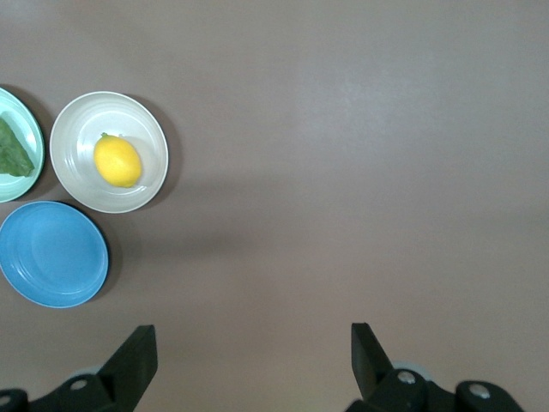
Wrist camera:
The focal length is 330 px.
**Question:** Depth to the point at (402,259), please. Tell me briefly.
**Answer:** Maybe 22.8 inches.

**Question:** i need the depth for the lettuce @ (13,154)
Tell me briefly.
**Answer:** Somewhere near 21.6 inches.

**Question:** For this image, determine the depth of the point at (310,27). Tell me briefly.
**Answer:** Somewhere near 20.3 inches.

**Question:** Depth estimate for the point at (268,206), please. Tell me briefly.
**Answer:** Close to 22.5 inches.

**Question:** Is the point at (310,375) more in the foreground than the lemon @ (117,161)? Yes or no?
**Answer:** no

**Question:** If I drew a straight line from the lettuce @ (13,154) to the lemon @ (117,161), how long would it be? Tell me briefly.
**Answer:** About 7.9 inches.

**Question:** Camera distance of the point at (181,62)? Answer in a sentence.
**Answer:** The depth is 21.0 inches.

